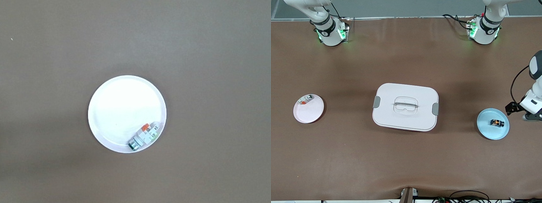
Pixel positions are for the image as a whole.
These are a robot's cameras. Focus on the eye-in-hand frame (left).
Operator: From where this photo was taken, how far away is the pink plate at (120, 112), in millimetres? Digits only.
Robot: 597
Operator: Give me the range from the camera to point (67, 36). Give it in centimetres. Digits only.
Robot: 57.1
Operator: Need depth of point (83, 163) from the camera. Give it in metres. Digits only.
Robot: 0.602
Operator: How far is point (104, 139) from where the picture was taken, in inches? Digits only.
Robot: 23.4
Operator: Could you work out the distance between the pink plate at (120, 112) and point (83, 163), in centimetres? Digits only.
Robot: 15.7
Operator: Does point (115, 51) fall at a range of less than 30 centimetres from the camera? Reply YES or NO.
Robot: NO
